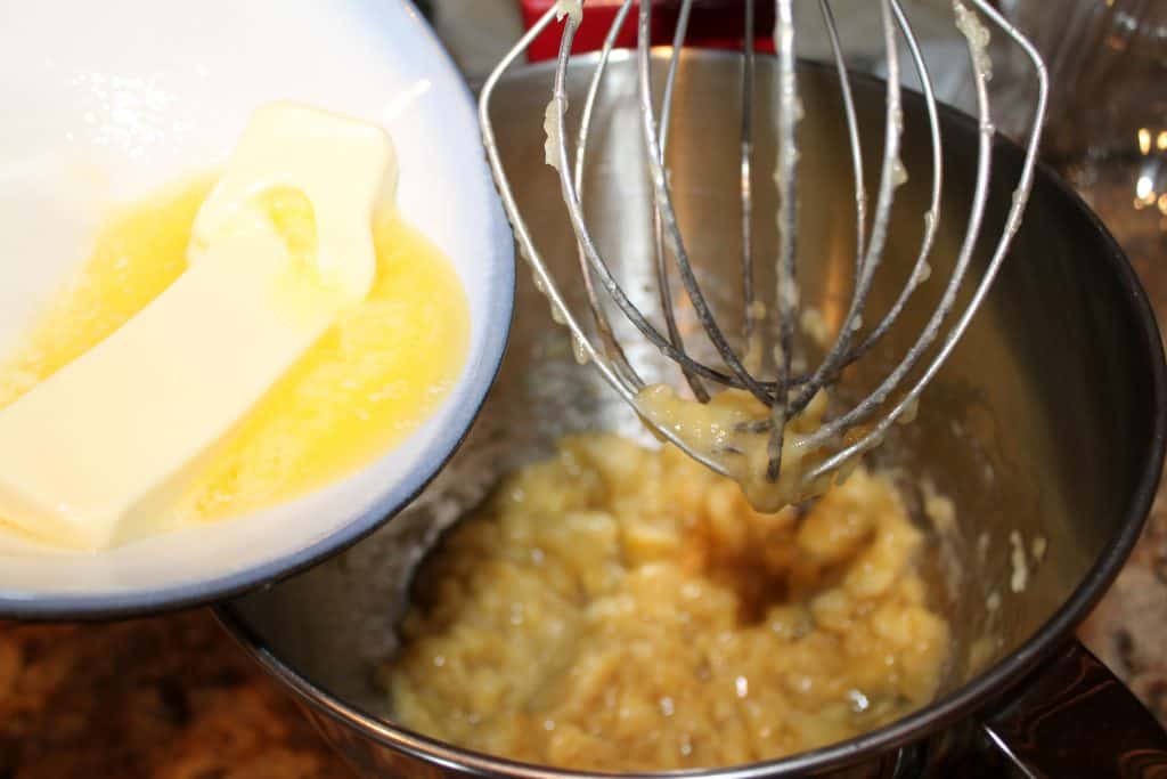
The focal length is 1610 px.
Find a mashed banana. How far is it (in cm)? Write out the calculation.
Position in the image: (666, 617)
Endpoints: (404, 626), (931, 613)
Apparent size = sqrt((931 - 404)^2 + (626 - 613)^2) = 527 px
Actual size ≈ 14.0 cm
Distance from the camera = focal length * actual size / apparent size = 1610 * 14.0 / 527 = 42.8 cm
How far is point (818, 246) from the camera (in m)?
0.451
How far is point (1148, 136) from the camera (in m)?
0.511
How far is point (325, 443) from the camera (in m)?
0.319
